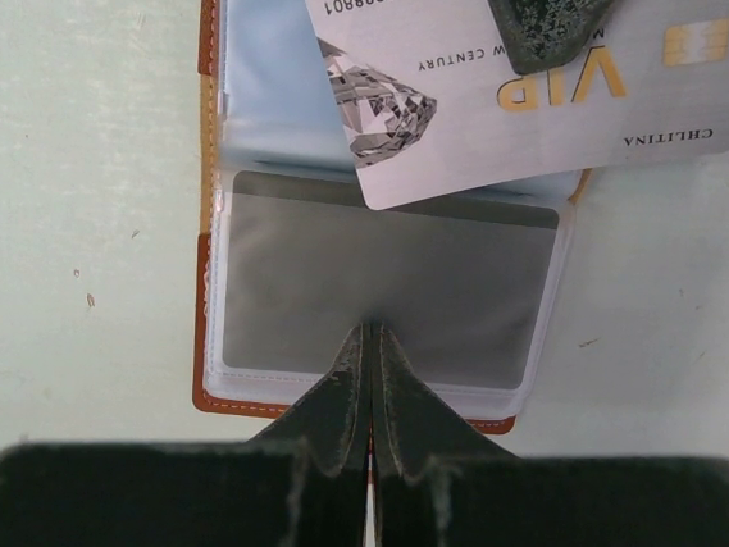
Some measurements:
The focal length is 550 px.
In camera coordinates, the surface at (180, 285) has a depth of 162 mm.
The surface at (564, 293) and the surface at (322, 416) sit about 111 mm from each other.
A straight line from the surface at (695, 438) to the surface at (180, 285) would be 185 mm long.
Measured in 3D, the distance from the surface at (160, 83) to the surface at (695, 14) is 124 mm.
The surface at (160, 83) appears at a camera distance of 142 mm.
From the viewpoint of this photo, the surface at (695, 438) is 195 mm away.
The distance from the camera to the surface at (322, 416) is 85 mm.
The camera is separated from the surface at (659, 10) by 110 mm.
